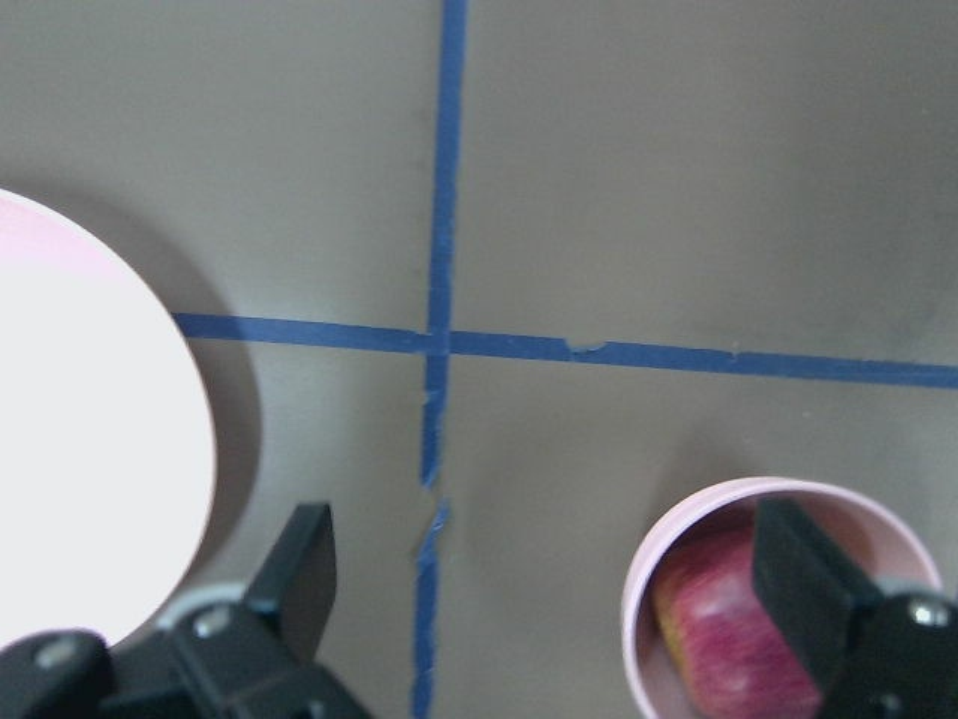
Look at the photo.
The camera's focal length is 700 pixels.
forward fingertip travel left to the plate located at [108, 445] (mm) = 123
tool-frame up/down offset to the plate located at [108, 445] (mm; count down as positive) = 25
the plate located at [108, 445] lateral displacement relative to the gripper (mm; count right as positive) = -172
